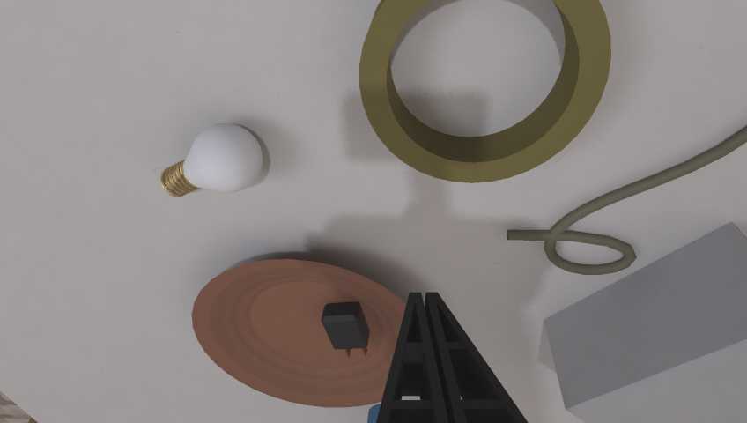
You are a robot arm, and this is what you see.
To bring the tool in line with the surface at (712, 35), nudge it right.
Along the gripper's pointing direction, the plug lies ahead of the fingertips by 16.4cm.
Lining my fingers up with the plug takes a sideways move of 2.5cm to the left.
